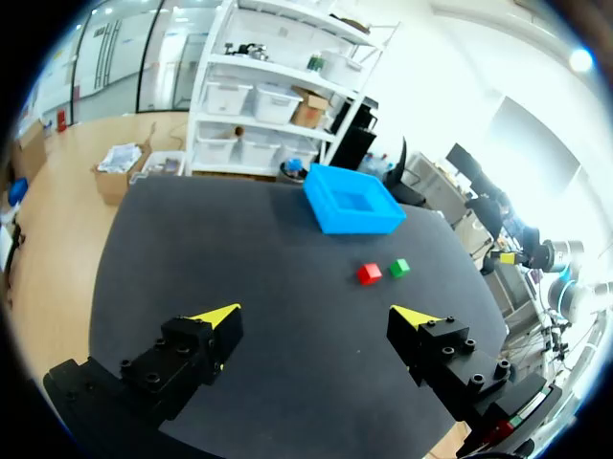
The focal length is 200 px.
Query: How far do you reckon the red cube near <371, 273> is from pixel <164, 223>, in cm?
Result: approx. 38.4 cm
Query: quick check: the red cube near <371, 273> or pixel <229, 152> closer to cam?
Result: the red cube near <371, 273>
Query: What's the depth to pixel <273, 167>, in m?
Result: approx. 1.544 m
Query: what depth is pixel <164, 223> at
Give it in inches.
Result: approx. 10.9 in
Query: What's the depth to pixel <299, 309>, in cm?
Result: approx. 29.0 cm
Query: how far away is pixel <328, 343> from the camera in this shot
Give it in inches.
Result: approx. 10.6 in
